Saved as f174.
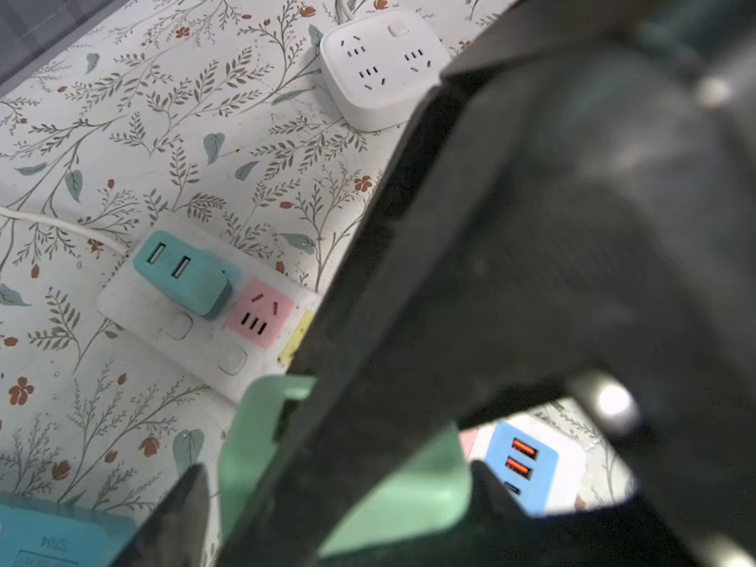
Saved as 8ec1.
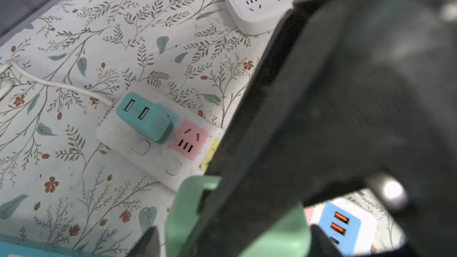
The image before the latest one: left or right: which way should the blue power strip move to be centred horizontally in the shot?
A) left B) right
A) left
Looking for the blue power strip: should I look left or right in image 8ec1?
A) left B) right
B) right
